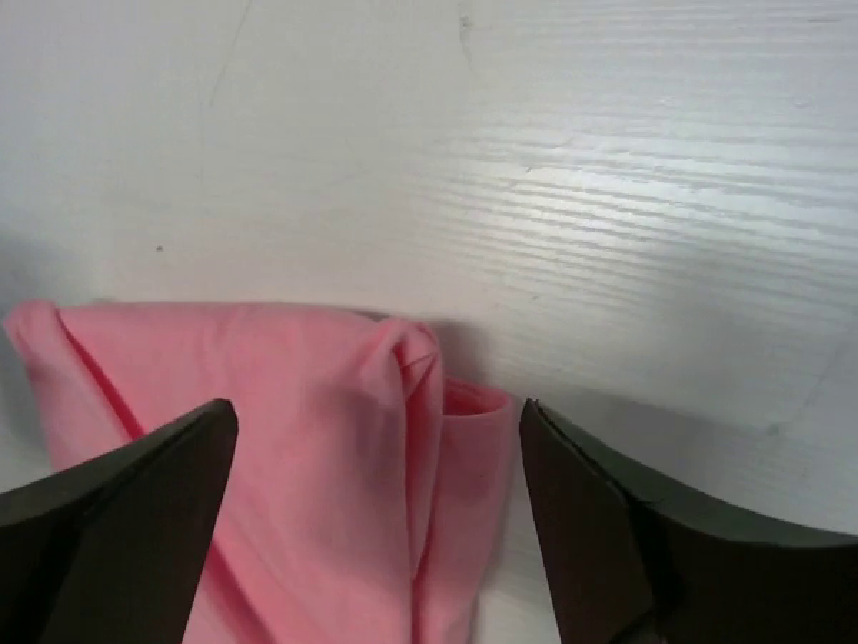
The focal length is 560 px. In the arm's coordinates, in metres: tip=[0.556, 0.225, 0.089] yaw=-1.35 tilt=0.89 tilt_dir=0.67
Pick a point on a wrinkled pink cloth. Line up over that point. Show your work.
Wrinkled pink cloth: at (351, 550)
Where the gripper would land: (439, 390)
Offset right in the image: about -0.031 m
Offset up in the image: about -0.061 m
Image right, in the arm's axes = (cos(yaw), sin(yaw)) = (cos(-1.35), sin(-1.35)) = (0.219, -0.976)
Image up, in the arm's axes = (-sin(yaw), cos(yaw)) = (0.976, 0.219)
Move = offset right * image right + offset up * image up = -0.031 * (0.219, -0.976) + (-0.061) * (0.976, 0.219) = (-0.066, 0.017) m
New position = tip + move = (0.556, 0.225) + (-0.066, 0.017) = (0.490, 0.242) m
Length of the move = sqrt((-0.066)^2 + 0.017^2) = 0.068 m
Already lined up (within 0.02 m)? 0.068 >= 0.02, so no
